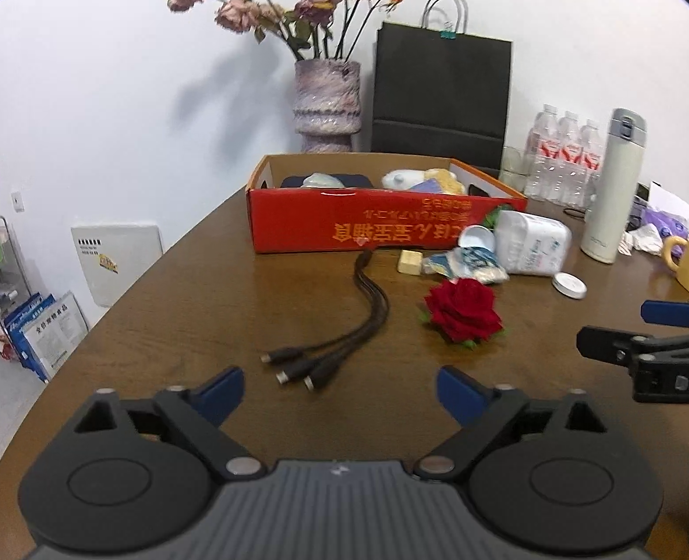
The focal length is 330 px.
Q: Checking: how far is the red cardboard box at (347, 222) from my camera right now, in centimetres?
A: Roughly 33.5 cm.
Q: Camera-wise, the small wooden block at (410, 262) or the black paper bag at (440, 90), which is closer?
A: The small wooden block.
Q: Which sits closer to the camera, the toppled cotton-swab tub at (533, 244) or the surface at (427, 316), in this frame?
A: The surface at (427, 316).
